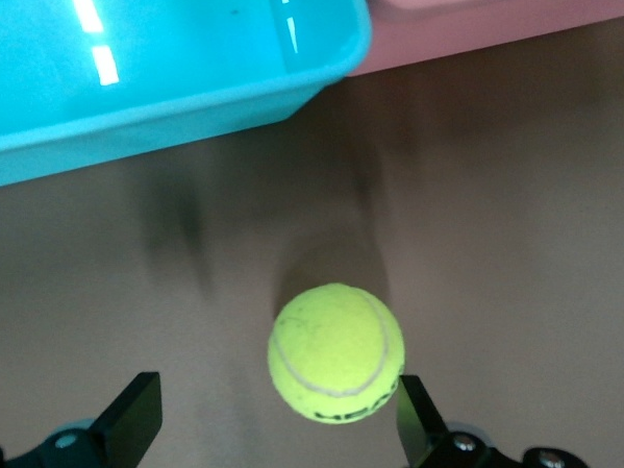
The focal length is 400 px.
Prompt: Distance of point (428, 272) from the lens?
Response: About 237 mm.

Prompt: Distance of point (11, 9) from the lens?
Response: About 197 mm.

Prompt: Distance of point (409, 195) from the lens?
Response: About 233 mm.

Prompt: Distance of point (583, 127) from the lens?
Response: About 248 mm.

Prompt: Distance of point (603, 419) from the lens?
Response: About 262 mm.

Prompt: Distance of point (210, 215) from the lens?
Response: About 217 mm.

